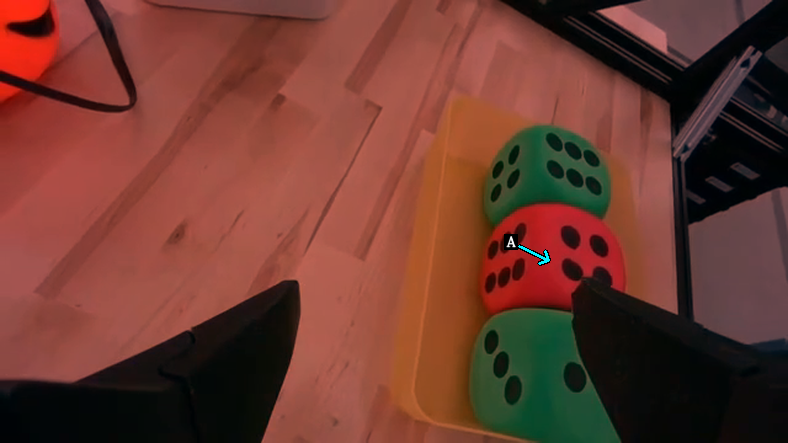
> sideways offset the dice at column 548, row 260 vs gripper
Looks like 9.2 cm right.
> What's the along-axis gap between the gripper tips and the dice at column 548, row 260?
Looks like 15.0 cm.
